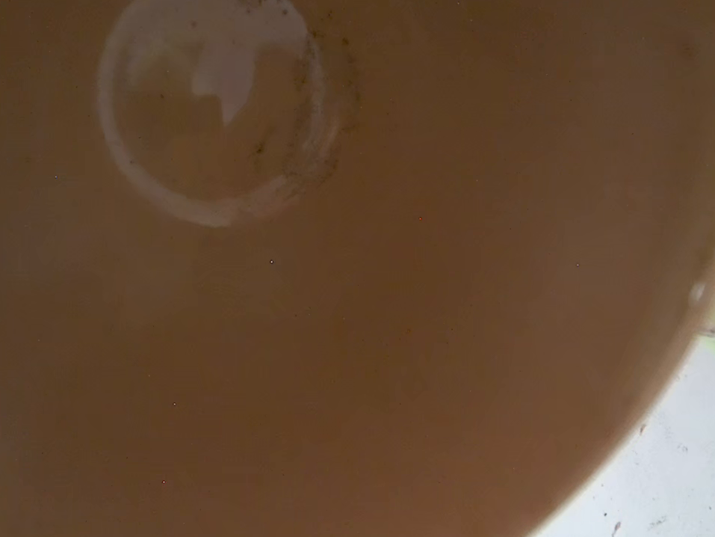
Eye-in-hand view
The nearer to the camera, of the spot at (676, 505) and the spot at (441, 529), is the spot at (441, 529).
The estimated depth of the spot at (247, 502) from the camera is 74 mm.
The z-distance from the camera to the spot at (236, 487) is 75 mm.
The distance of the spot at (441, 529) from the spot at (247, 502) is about 27 mm.
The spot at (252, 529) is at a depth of 72 mm.
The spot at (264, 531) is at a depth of 72 mm.
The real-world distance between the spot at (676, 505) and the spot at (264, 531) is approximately 340 mm.
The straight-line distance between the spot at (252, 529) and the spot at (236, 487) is 6 mm.
